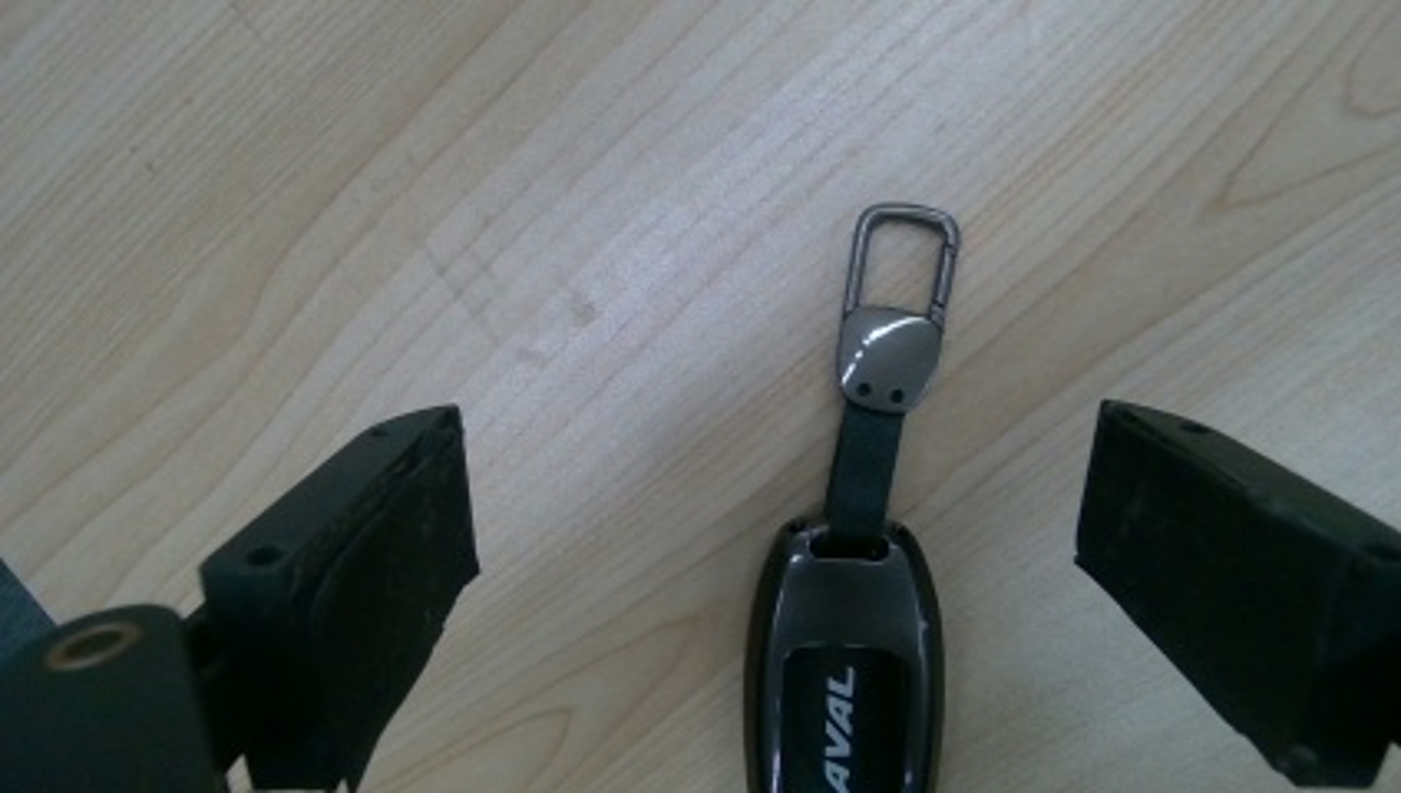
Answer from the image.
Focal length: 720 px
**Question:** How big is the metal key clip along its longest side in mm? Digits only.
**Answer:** 44

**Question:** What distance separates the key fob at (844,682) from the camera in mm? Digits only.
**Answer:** 146

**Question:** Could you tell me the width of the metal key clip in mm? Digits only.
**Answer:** 20

